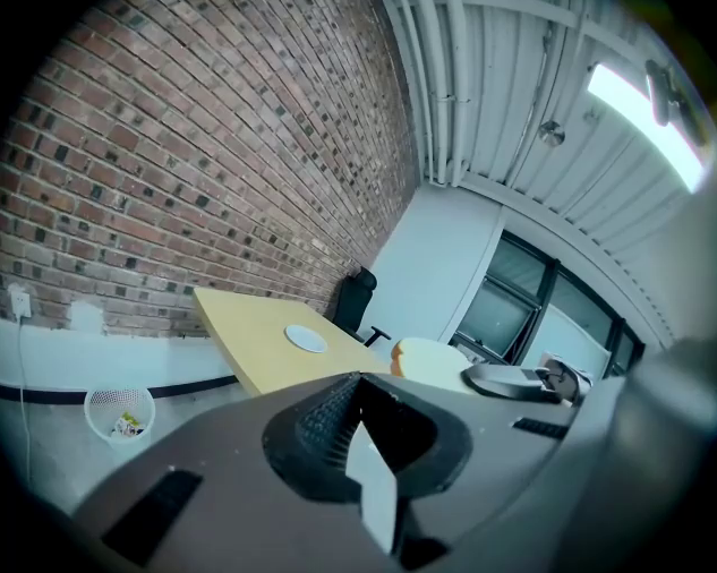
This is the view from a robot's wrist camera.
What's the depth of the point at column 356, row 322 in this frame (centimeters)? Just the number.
175.7
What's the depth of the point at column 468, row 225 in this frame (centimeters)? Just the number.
176.8
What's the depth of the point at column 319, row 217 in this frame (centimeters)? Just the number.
100.9
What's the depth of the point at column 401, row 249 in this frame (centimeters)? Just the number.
196.8
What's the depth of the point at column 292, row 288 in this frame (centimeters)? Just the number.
111.7
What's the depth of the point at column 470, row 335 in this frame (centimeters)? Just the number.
190.3
